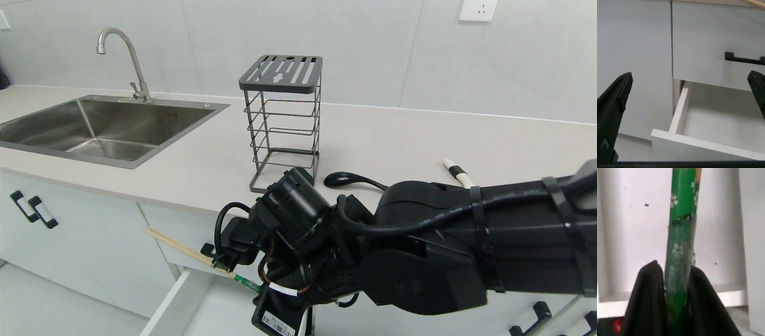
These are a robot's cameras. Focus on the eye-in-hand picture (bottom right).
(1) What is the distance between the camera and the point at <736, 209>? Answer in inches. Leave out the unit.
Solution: 18.8
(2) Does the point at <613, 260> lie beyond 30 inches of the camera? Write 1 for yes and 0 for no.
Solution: 0
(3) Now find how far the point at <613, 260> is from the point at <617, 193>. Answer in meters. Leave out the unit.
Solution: 0.103
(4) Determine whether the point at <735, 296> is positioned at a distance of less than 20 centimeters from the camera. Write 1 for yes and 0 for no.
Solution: 0
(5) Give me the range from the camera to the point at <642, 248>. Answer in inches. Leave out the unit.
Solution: 18.1
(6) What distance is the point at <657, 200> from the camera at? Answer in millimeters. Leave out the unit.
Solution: 470
